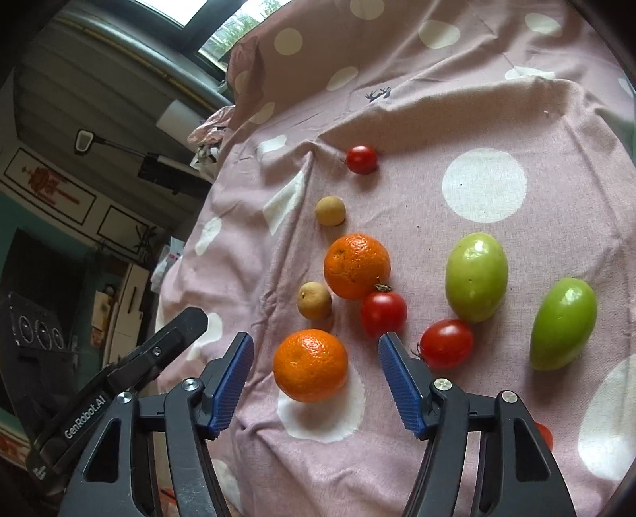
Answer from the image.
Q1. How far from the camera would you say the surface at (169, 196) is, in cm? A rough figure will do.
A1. approx. 164 centimeters

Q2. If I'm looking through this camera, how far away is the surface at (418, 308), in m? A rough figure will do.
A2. approx. 0.14 meters

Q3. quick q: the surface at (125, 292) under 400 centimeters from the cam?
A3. yes

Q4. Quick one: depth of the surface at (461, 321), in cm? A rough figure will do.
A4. approx. 10 centimeters

